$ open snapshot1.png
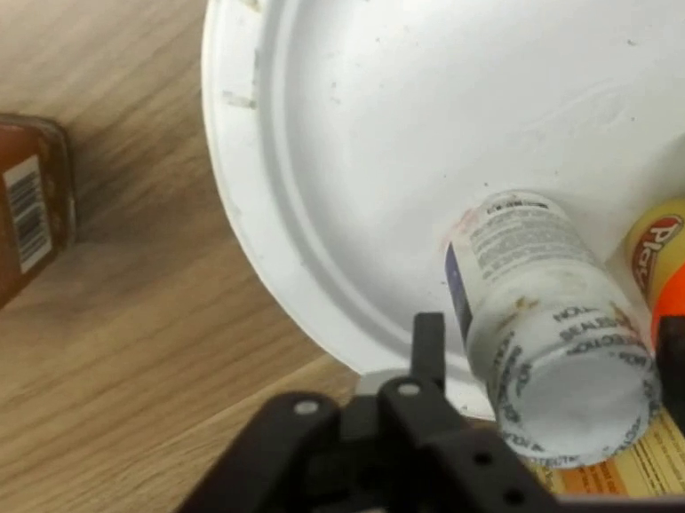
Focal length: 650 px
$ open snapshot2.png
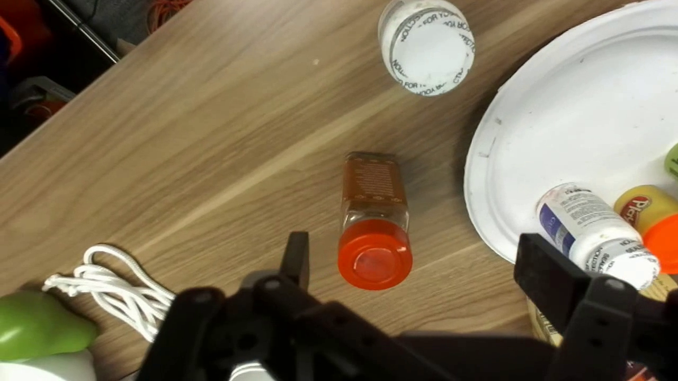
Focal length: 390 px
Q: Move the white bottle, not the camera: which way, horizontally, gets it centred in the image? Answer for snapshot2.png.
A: Left
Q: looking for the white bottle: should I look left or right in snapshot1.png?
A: Right
